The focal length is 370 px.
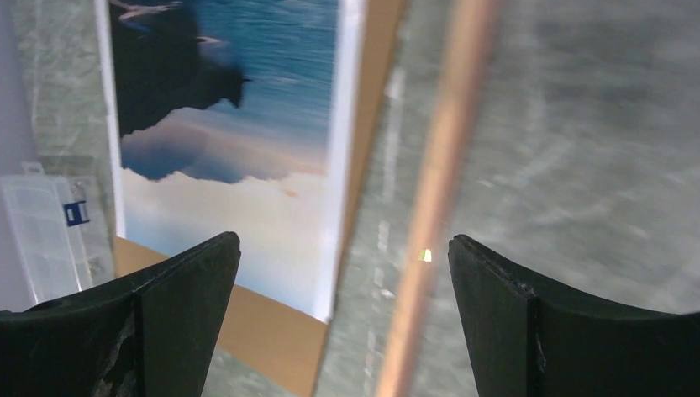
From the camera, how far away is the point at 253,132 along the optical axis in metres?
0.322

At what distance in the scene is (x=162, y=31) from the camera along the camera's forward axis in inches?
13.45

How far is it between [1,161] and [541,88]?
24.67 inches

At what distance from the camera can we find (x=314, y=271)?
326mm

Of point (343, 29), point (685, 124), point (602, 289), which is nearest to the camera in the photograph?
point (685, 124)

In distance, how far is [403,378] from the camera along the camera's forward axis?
1.001 ft

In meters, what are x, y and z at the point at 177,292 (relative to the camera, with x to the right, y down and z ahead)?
(-0.047, 0.026, 0.100)

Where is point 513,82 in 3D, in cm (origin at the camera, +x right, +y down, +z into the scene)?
(10.3, -7.3, 22.6)

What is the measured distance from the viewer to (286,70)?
292 mm

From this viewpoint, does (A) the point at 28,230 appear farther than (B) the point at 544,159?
Yes

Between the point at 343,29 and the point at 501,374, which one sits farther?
the point at 343,29

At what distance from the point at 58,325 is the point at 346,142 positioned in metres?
0.235

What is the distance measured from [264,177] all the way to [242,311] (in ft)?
0.495

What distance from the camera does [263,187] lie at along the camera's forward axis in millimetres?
332

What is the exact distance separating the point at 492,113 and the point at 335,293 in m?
0.196

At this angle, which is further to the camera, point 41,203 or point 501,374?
point 41,203

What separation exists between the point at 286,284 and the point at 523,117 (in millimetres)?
246

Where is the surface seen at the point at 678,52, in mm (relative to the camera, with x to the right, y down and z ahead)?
(175, -78, 188)

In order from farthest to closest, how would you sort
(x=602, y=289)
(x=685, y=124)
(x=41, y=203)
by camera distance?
(x=41, y=203), (x=602, y=289), (x=685, y=124)

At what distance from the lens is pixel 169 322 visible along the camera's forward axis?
3.78 inches

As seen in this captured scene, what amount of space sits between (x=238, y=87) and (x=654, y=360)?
325 millimetres

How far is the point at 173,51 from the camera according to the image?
34.2 centimetres

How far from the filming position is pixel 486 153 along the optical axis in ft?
0.796
